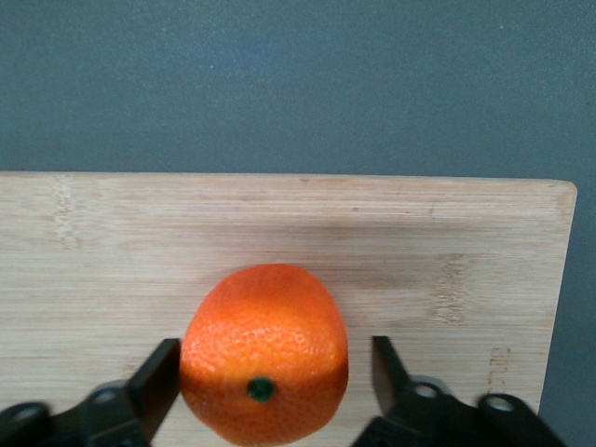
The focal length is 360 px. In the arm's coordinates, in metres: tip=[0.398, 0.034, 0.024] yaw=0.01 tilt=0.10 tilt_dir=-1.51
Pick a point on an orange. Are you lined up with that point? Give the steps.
Orange: at (264, 352)
Going straight down, the gripper lands at: (278, 363)
Gap right in the picture: about -0.002 m
Gap up in the picture: about 0.029 m
Picture right, in the arm's axes = (cos(yaw), sin(yaw)) = (cos(0.01), sin(0.01)) = (1.000, 0.010)
Picture up, in the arm's axes = (-sin(yaw), cos(yaw)) = (-0.010, 1.000)
Move = gap right * picture right + gap up * picture up = -0.002 * (1.000, 0.010) + 0.029 * (-0.010, 1.000) = (-0.002, 0.029) m
Target = tip + move = (0.398, 0.034) + (-0.002, 0.029) = (0.396, 0.063) m
Length of the move = sqrt((-0.002)^2 + 0.029^2) = 0.029 m
Lined up (within 0.02 m)? 0.029 >= 0.02, so no
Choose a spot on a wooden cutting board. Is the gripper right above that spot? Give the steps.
Wooden cutting board: at (447, 241)
Going straight down, the gripper lands at: (278, 363)
Gap right in the picture: about 0.082 m
Gap up in the picture: about 0.051 m
Picture right, in the arm's axes = (cos(yaw), sin(yaw)) = (cos(0.01), sin(0.01)) = (1.000, 0.010)
Picture up, in the arm's axes = (-sin(yaw), cos(yaw)) = (-0.010, 1.000)
Move = gap right * picture right + gap up * picture up = 0.082 * (1.000, 0.010) + 0.051 * (-0.010, 1.000) = (0.081, 0.052) m
Target = tip + move = (0.398, 0.034) + (0.081, 0.052) = (0.479, 0.086) m
Length of the move = sqrt(0.081^2 + 0.052^2) = 0.096 m
Lined up (within 0.02 m)? 0.096 >= 0.02, so no
